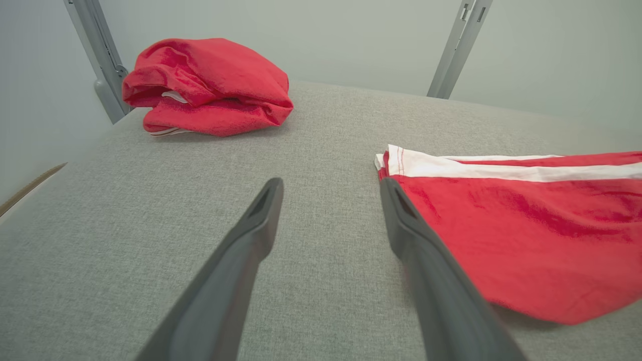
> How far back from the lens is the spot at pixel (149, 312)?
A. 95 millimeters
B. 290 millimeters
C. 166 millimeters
C.
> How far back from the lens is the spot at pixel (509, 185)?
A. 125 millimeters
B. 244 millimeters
B.
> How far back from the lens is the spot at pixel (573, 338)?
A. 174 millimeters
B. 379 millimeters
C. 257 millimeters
A.
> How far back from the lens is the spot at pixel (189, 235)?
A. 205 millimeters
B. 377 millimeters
A.
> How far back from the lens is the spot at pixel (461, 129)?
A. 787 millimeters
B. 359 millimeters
B.
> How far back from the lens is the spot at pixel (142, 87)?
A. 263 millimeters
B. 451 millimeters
A.
